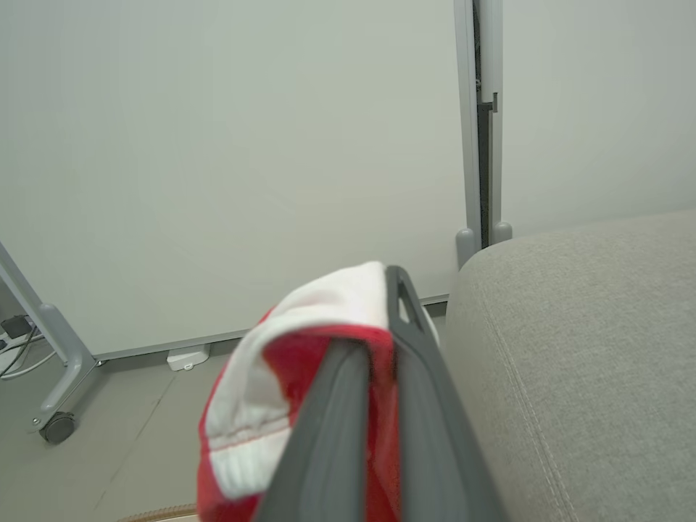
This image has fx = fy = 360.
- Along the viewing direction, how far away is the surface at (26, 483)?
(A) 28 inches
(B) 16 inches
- (A) 28 inches
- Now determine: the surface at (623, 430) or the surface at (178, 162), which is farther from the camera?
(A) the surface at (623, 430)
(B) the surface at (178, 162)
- (B) the surface at (178, 162)
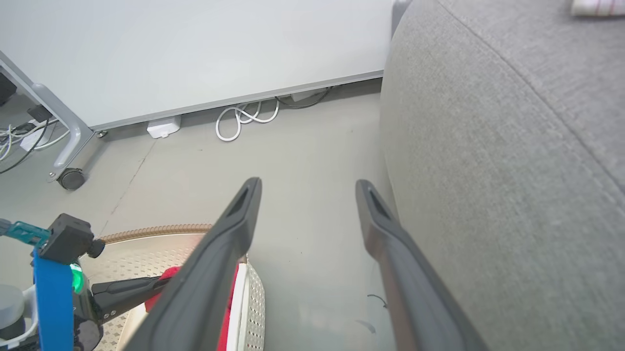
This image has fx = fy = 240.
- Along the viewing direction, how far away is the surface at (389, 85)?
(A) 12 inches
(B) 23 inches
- (A) 12 inches
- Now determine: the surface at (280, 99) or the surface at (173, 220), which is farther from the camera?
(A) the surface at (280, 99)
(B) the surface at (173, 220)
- (A) the surface at (280, 99)
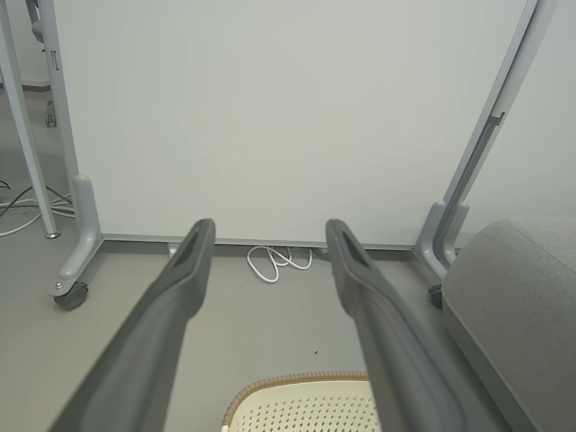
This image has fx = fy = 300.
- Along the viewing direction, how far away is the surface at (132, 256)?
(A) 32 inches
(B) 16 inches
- (A) 32 inches
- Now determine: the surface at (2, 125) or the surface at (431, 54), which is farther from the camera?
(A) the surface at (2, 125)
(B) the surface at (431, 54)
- (A) the surface at (2, 125)
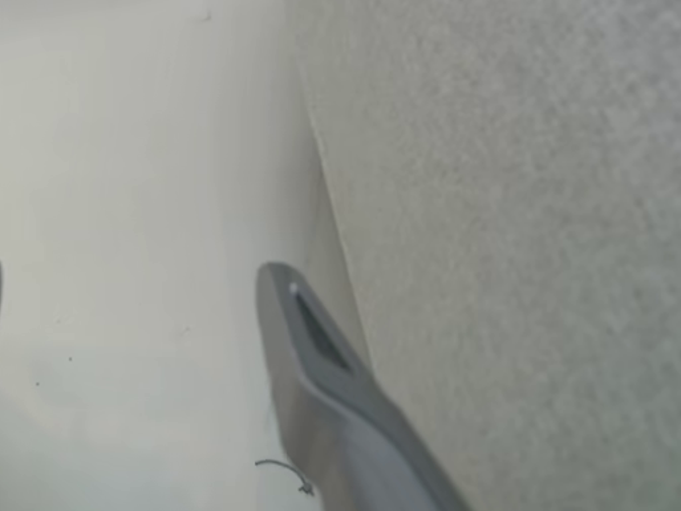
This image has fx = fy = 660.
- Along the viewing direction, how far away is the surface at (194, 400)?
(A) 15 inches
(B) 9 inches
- (A) 15 inches
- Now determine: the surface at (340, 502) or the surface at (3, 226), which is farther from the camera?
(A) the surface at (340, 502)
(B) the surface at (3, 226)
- (B) the surface at (3, 226)
